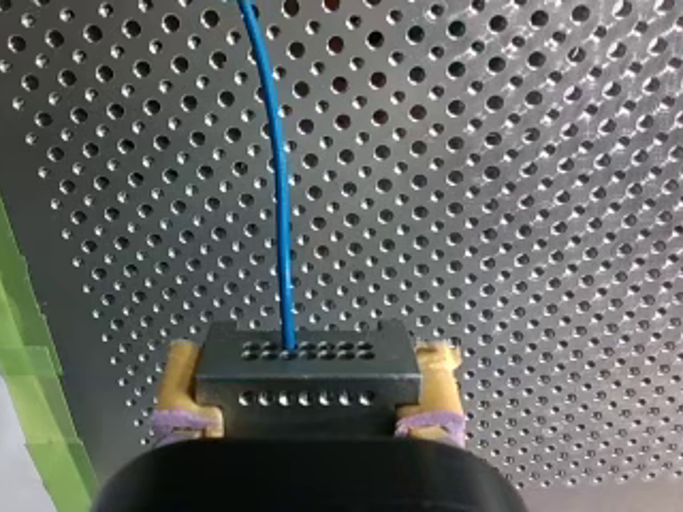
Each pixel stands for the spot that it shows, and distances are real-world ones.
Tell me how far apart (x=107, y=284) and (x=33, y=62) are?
0.14m

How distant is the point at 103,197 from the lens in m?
0.37

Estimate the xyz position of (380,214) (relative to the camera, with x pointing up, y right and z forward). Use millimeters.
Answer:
(25, 23, 382)

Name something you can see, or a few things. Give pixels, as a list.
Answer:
- connector (306, 378)
- blue cable (280, 195)

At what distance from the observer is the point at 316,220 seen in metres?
0.39

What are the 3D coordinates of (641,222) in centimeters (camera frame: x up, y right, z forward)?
(1.9, 17.5, 38.9)

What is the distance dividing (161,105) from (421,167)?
14.6cm

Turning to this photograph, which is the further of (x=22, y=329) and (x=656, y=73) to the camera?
(x=22, y=329)

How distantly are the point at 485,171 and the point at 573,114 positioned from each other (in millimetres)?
53

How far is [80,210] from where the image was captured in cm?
37.0

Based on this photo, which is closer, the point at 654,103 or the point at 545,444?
the point at 654,103

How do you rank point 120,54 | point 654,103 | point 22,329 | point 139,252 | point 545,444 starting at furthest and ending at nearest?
point 545,444 → point 22,329 → point 139,252 → point 654,103 → point 120,54

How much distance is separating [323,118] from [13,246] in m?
0.20

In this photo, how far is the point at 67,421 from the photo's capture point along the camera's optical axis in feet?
1.50

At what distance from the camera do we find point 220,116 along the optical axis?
34.4 centimetres

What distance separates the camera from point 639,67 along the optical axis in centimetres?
34.1

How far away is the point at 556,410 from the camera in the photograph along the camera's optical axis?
0.47 meters

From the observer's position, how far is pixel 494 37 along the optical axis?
1.084 feet
